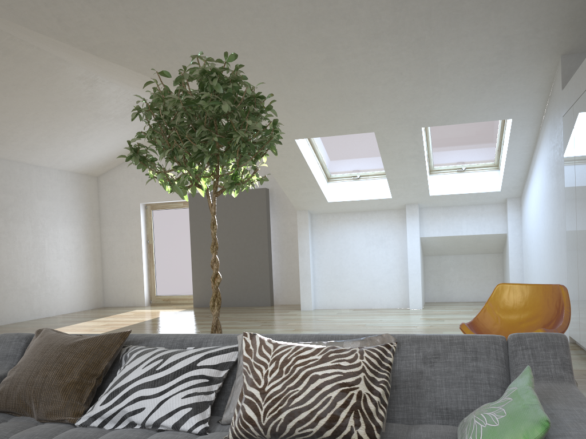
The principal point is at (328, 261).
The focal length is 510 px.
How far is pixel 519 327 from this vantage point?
3.69 metres

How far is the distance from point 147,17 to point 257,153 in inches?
129

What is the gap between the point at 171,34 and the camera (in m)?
4.99

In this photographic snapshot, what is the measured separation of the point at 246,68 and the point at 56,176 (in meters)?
6.04

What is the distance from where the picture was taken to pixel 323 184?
8063mm

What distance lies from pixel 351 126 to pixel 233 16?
2.04 m

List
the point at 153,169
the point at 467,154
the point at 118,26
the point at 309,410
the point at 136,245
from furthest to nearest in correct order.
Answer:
the point at 136,245 > the point at 467,154 > the point at 118,26 > the point at 153,169 > the point at 309,410

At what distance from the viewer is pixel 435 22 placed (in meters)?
4.69

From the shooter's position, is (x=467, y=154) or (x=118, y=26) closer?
(x=118, y=26)

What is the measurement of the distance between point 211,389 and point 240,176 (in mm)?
1084

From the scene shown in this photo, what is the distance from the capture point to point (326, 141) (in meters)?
7.34

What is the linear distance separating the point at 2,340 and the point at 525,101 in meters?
5.44

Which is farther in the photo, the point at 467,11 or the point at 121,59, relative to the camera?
the point at 121,59

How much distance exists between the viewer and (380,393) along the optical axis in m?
1.59

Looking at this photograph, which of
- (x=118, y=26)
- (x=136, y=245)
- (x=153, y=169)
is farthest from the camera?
(x=136, y=245)

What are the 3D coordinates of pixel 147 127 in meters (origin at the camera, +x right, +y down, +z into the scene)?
(-3.38, -2.52, 9.53)

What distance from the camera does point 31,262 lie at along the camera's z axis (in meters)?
9.00

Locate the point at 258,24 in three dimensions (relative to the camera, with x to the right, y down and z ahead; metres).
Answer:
(-0.66, -2.25, 4.82)

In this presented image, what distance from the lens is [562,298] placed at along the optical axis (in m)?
3.50

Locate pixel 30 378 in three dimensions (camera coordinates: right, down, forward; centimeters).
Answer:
(-119, 46, 202)

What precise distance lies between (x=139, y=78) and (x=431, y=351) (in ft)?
18.1

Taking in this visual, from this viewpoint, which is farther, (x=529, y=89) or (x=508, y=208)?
(x=508, y=208)

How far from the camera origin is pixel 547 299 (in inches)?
143
